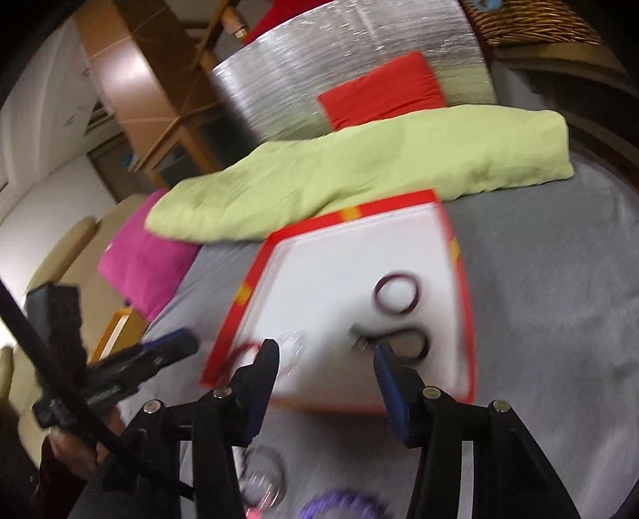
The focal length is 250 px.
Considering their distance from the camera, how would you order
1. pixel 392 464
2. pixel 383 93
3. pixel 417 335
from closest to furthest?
pixel 392 464 < pixel 417 335 < pixel 383 93

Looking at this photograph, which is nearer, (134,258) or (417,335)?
(417,335)

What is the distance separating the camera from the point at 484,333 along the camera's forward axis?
0.166 m

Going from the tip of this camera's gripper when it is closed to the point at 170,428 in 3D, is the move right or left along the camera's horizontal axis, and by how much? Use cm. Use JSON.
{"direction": "left", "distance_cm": 5.3}

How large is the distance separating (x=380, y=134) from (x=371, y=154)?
50mm

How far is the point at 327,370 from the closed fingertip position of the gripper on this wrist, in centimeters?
9.0

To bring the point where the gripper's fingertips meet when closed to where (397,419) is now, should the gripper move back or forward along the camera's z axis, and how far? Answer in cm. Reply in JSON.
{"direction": "back", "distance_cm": 5.5}

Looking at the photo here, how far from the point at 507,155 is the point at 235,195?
0.477m

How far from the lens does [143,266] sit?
51.6 cm

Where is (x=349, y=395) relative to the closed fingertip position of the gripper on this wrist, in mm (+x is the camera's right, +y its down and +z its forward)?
(19, 56, 54)

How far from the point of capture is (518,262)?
191 millimetres

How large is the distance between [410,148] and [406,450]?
39.2 cm

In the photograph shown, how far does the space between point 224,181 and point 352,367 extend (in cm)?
53.0

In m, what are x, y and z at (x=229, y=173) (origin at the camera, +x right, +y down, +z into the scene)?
(-0.257, -0.292, 0.585)

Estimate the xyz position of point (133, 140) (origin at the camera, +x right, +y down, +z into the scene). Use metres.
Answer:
(-0.926, -0.684, 0.777)

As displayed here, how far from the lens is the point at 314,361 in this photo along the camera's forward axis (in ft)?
0.727

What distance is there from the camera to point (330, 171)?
363 mm

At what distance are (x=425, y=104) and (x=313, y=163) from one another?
0.488 meters

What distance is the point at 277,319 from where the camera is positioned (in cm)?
28.7

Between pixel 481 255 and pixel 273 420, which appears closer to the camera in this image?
pixel 273 420

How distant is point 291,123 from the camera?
0.845m

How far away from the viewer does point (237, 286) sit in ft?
1.310

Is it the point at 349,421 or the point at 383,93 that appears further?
the point at 383,93

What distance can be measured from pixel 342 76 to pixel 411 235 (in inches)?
30.14

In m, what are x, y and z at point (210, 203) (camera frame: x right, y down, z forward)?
(-0.234, -0.161, 0.452)

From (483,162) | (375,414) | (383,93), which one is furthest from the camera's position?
(383,93)

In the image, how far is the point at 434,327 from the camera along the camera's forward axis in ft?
0.616
